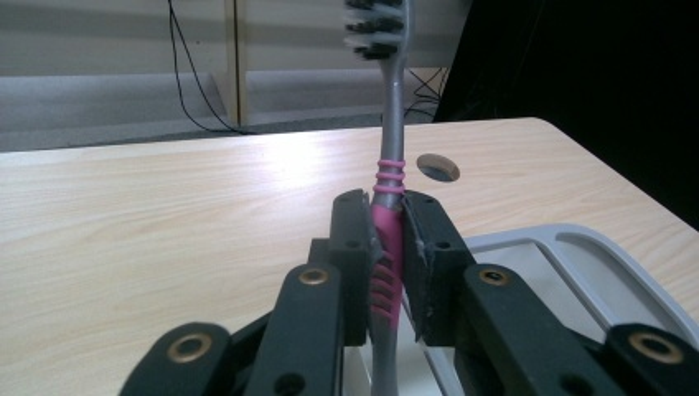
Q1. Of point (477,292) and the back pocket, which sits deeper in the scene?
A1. I'd need a view that shows the back pocket, and this one doesn't.

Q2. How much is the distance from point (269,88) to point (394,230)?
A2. 173 cm

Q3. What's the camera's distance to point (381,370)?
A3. 10 cm

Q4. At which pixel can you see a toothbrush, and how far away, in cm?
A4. (393,155), 10 cm

